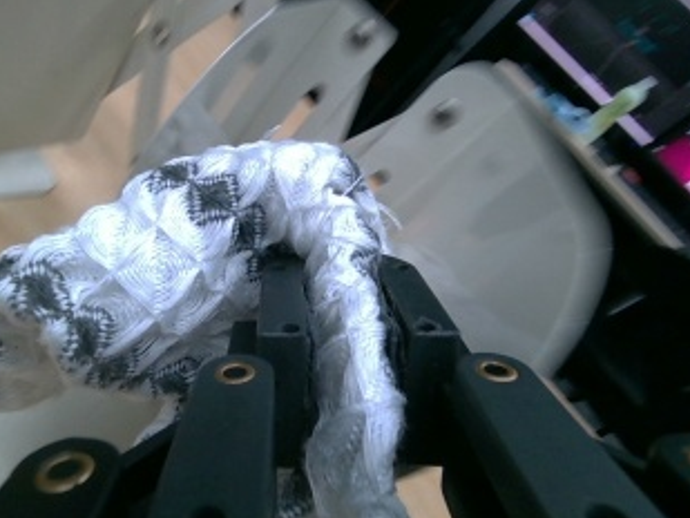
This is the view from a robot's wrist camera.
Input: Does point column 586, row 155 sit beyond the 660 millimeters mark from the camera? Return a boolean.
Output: true
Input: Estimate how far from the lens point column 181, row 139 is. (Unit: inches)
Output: about 7.6 inches
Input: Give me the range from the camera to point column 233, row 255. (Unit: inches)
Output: about 3.7 inches
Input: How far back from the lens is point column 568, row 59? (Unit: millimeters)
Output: about 1675 millimeters
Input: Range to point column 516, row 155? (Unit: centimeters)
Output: about 18.3 centimeters
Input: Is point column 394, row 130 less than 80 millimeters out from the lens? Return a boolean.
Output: false
